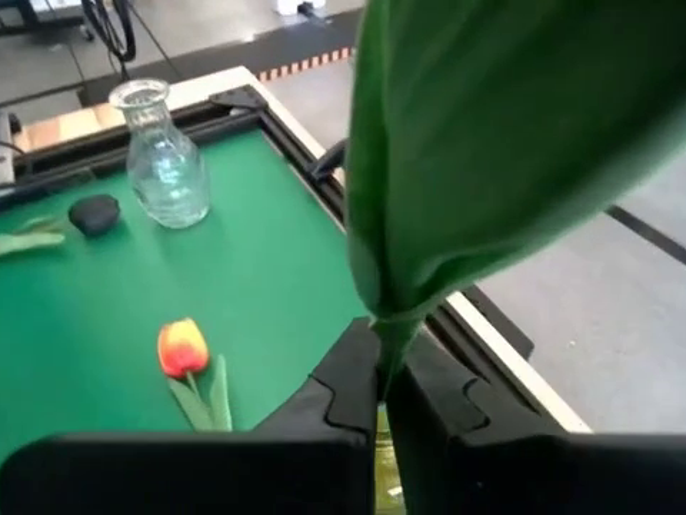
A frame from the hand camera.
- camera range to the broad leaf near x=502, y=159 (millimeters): 61
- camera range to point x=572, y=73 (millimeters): 54
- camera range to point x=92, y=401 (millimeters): 337
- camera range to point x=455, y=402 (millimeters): 66
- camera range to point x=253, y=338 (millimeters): 372
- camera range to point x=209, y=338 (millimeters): 373
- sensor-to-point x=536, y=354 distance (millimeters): 1298
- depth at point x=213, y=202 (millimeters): 487
